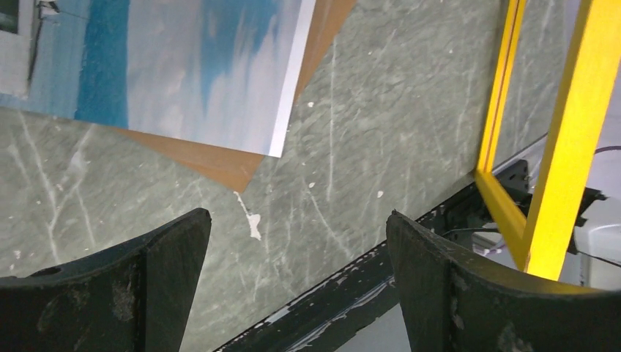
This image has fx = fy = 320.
Query: Of point (473, 242) and point (195, 94), which has the smaller depth?
Result: point (195, 94)
Query: In terms of depth, which comes first from the camera: point (407, 224) or point (41, 28)?
Result: point (407, 224)
Query: Between point (277, 51) and point (244, 73), how far is it?
Result: around 0.042 meters
